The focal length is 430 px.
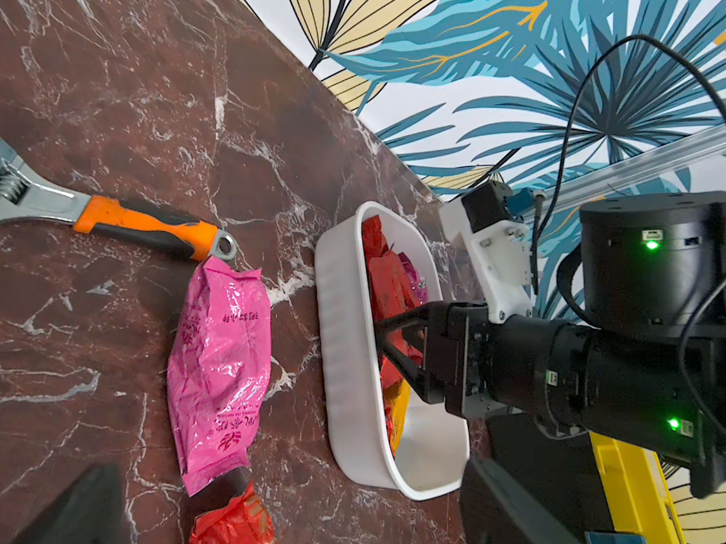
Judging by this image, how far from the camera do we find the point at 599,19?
1.897 feet

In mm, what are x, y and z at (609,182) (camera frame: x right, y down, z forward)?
(437, -158, 858)

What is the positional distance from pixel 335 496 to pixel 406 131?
52.4cm

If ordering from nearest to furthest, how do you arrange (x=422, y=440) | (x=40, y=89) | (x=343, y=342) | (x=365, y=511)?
(x=40, y=89), (x=343, y=342), (x=365, y=511), (x=422, y=440)

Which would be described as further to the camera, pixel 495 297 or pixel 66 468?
pixel 495 297

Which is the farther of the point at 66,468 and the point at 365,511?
the point at 365,511

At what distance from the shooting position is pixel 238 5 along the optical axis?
43.3 centimetres

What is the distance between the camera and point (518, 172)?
0.85 m

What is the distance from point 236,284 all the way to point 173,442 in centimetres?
9.9

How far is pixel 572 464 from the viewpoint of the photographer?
2.023 ft

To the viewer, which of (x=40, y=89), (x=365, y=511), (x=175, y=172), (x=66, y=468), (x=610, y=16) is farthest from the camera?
(x=610, y=16)

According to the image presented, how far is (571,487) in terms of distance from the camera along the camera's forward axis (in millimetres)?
611

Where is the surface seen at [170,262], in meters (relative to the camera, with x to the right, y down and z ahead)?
(-0.136, -0.006, 0.283)

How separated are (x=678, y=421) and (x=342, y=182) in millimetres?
374

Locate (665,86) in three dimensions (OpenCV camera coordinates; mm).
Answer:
(437, -261, 698)

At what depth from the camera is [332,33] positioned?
528mm

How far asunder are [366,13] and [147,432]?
1.614 ft

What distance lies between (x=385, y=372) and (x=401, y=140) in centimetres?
44.3

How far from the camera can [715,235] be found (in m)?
0.23

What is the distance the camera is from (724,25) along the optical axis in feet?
2.02

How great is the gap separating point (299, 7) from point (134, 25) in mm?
243

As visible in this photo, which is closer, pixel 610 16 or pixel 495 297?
pixel 495 297

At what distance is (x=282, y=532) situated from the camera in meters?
0.32
